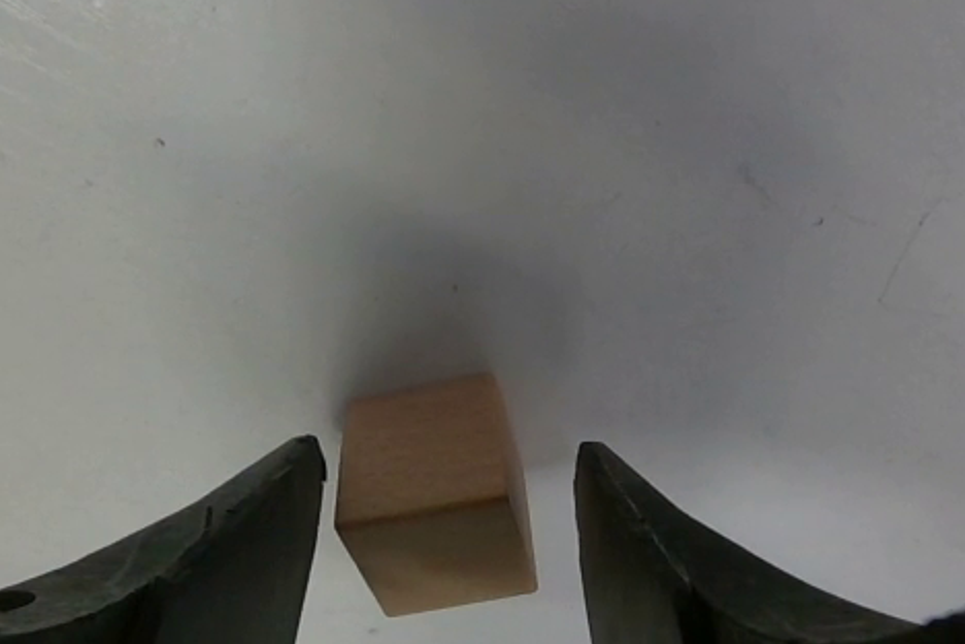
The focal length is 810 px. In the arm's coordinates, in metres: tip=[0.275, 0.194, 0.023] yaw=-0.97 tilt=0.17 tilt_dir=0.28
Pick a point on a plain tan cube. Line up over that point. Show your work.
Plain tan cube: pixel (431, 527)
Going straight down, the gripper lands at: (445, 459)
Error right in the picture ≈ -0.003 m
Error up in the picture ≈ 0.002 m
Picture right, in the arm's axes = (cos(yaw), sin(yaw)) = (cos(-0.97), sin(-0.97)) = (0.565, -0.825)
Picture up, in the arm's axes = (-sin(yaw), cos(yaw)) = (0.825, 0.565)
Move = error right × picture right + error up × picture up = -0.003 × (0.565, -0.825) + 0.002 × (0.825, 0.565) = (0.000, 0.004) m
New position = tip + move = (0.275, 0.194) + (0.000, 0.004) = (0.275, 0.198) m
Distance to move = √(0.000² + 0.004²) = 0.004 m
Already lined up (within 0.02 m)? 0.004 < 0.02, so yes
